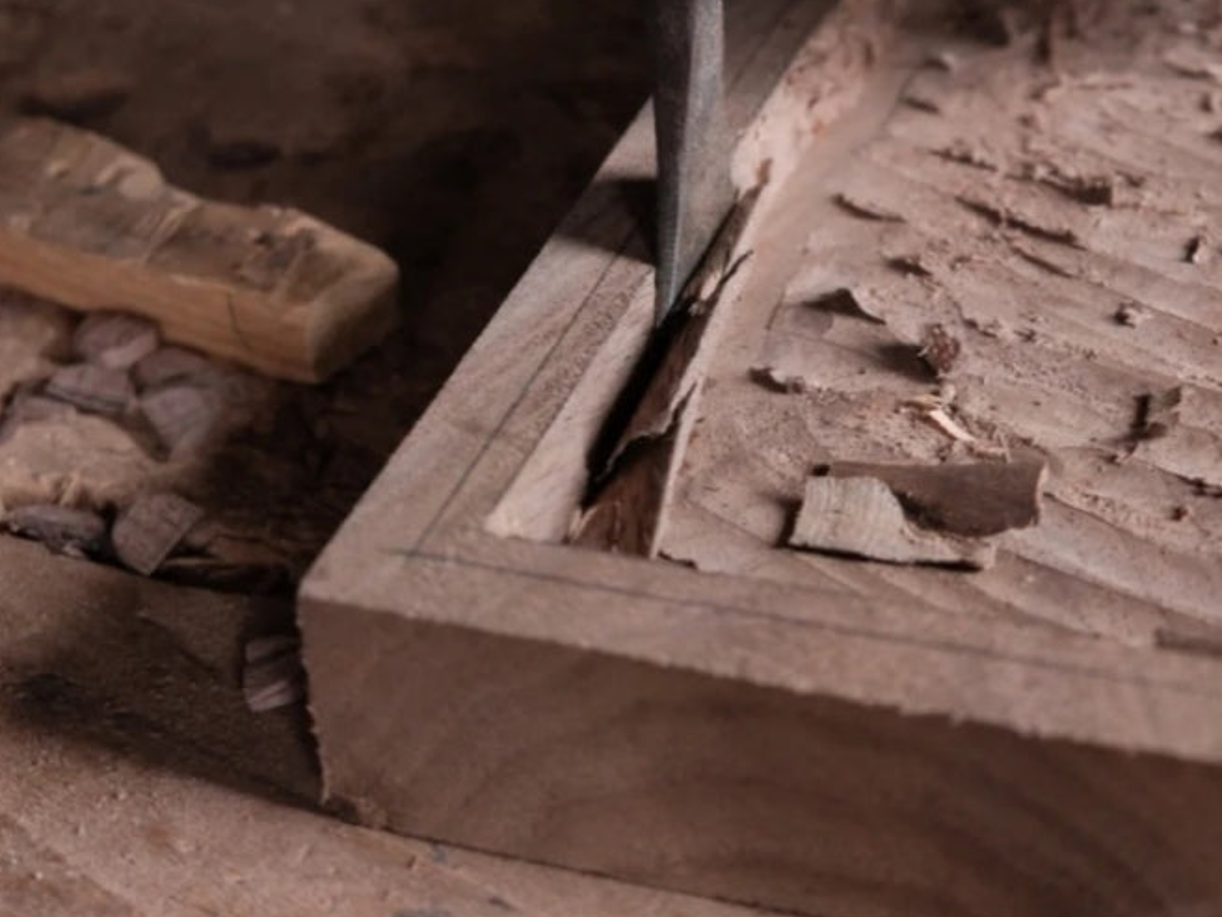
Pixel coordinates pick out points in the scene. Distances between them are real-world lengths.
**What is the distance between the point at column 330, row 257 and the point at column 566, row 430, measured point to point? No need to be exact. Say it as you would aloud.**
Nine centimetres

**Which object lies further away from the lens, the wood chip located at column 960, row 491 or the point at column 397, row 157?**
The point at column 397, row 157

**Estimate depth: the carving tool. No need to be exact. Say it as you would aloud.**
Forty-seven centimetres

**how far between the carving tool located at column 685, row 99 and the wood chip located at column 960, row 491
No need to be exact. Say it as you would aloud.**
Seven centimetres

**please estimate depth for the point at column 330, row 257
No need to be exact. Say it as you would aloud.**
Fifty-two centimetres

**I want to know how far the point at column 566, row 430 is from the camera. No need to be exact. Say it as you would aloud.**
Forty-four centimetres

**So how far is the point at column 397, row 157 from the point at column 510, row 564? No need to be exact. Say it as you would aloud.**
Seventeen centimetres

